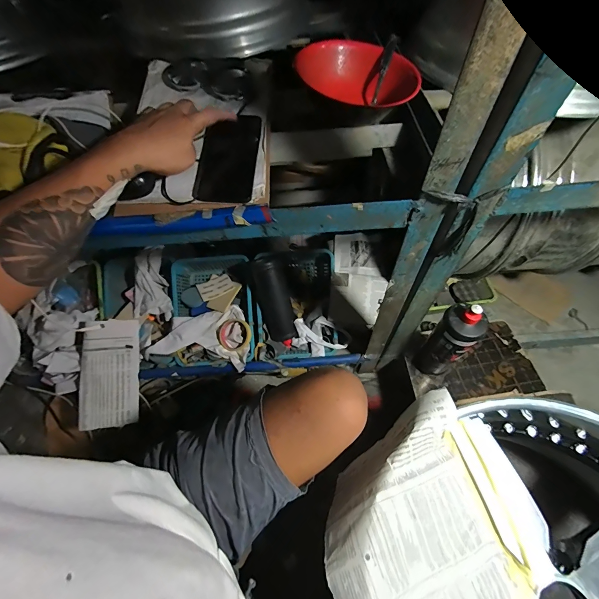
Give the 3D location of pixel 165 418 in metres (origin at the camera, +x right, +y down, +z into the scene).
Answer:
(-0.390, 0.346, 0.896)

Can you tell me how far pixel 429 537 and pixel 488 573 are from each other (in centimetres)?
9.2

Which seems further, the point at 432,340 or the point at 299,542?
the point at 299,542

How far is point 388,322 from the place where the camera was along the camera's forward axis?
67.8 cm

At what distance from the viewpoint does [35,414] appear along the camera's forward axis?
3.258ft

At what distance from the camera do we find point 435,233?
44.4cm

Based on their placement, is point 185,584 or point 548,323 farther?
point 548,323

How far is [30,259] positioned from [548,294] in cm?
140.0

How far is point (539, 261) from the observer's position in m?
0.844

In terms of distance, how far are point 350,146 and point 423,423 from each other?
0.464 m

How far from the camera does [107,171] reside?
350 millimetres

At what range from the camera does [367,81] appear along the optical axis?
55.0 cm

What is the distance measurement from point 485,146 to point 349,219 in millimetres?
165

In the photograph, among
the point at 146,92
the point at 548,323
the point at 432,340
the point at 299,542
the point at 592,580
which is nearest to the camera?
the point at 592,580

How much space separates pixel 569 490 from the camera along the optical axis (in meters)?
0.615

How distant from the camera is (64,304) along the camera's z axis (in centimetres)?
86.1

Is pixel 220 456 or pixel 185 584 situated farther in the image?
pixel 220 456

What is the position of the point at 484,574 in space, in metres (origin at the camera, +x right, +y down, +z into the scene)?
(0.255, 0.380, 0.426)

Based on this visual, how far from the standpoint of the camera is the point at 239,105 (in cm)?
52.0

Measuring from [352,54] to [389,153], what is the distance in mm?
202

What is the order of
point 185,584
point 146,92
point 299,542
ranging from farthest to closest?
point 299,542 > point 146,92 > point 185,584

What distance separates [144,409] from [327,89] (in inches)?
36.56

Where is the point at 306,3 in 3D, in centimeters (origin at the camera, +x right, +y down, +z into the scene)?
(1.8, -72.8, 75.7)
